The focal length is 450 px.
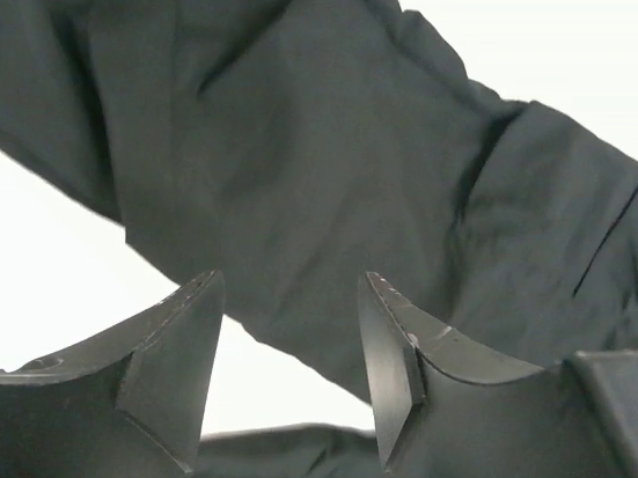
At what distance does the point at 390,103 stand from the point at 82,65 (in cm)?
16.4

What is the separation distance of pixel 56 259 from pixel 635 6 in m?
0.413

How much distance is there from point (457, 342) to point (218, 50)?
0.657 feet

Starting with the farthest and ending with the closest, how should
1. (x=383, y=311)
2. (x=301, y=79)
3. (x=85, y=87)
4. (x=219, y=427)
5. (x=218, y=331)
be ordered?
(x=219, y=427) → (x=301, y=79) → (x=85, y=87) → (x=218, y=331) → (x=383, y=311)

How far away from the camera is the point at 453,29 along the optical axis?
0.283 m

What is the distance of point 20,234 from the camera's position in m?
0.228

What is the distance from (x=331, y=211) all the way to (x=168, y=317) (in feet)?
0.579

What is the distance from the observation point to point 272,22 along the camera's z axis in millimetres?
234

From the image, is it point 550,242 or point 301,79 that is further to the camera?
point 550,242

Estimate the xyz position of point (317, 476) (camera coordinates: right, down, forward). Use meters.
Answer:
(-0.001, 0.159, 0.305)

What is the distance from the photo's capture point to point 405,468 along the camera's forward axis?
0.283ft

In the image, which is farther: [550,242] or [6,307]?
[550,242]

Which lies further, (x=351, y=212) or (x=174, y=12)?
(x=351, y=212)

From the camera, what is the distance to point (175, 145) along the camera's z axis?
0.746ft

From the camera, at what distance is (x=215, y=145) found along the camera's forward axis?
0.773ft

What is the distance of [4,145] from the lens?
0.212 metres

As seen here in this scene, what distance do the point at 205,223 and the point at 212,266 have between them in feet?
0.084

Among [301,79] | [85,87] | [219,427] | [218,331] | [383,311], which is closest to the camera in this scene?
[383,311]

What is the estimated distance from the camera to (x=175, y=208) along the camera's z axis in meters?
0.236

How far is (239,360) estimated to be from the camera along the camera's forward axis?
0.279 meters

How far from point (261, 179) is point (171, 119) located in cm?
5.5

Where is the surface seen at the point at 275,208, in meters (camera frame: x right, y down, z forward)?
(-0.025, -0.017, 0.256)

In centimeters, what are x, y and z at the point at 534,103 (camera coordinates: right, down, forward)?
(13.8, -8.7, 28.9)
